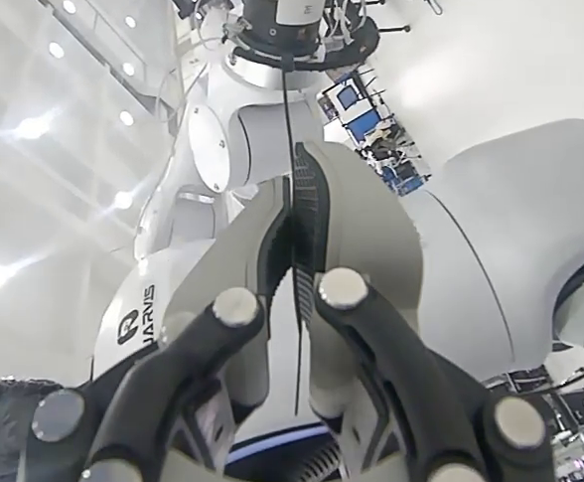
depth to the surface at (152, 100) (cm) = 619
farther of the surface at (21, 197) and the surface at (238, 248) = surface at (21, 197)
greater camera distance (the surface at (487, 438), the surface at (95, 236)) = surface at (95, 236)
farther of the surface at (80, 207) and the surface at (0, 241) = surface at (80, 207)
